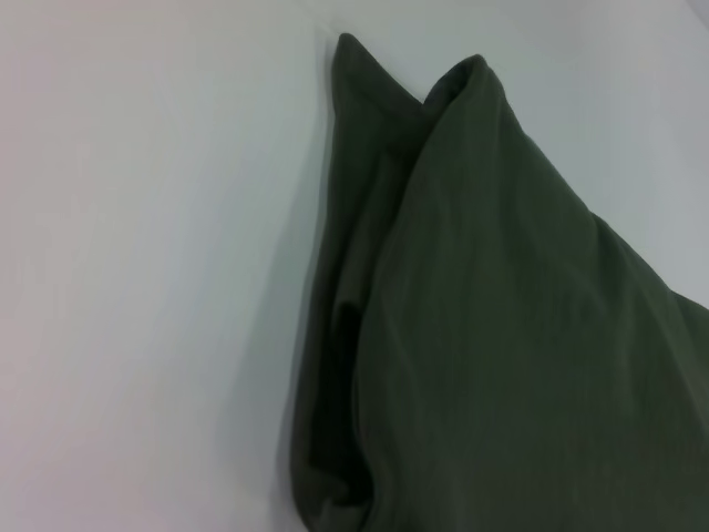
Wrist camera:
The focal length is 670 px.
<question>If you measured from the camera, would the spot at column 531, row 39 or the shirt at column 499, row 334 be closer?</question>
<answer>the shirt at column 499, row 334</answer>
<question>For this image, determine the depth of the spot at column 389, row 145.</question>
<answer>about 28.0 cm</answer>
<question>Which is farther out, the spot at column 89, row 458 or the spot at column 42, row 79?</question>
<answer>the spot at column 42, row 79</answer>
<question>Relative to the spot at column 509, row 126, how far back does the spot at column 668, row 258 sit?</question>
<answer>about 17.3 cm</answer>
